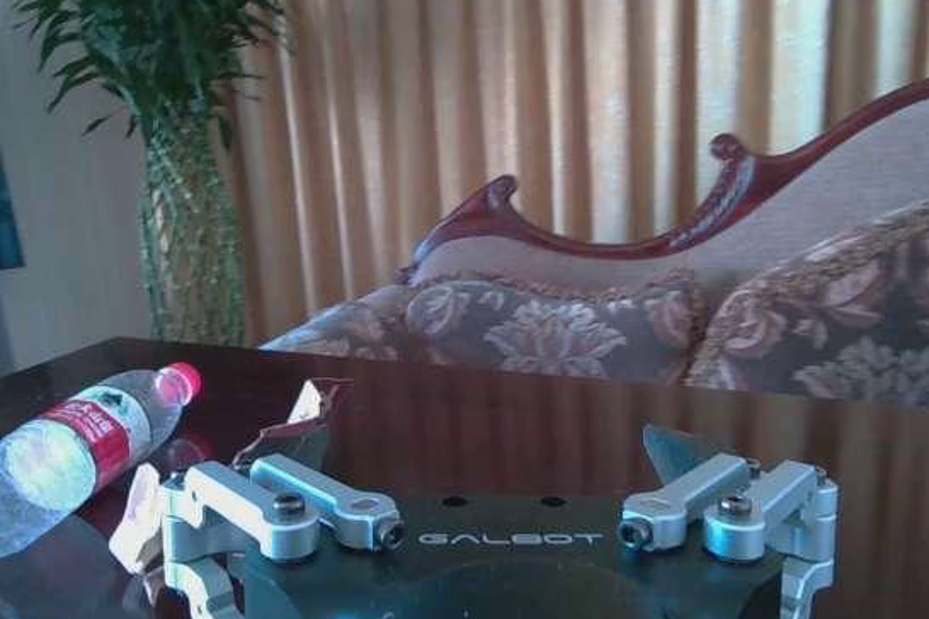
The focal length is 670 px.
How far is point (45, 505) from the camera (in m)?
0.374
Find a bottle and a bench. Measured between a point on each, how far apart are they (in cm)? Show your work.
Bottle: at (56, 461), depth ≈ 38.6 cm
Bench: at (599, 434), depth ≈ 46.9 cm
Difference across the image ≈ 33.5 cm
Depth difference = 46.9 - 38.6 = 8.3 cm
Distance = sqrt(difference across the image^2 + depth difference^2) = sqrt(33.5^2 + 8.3^2) = 34.5 cm
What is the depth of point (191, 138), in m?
2.031
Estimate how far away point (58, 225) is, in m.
2.552
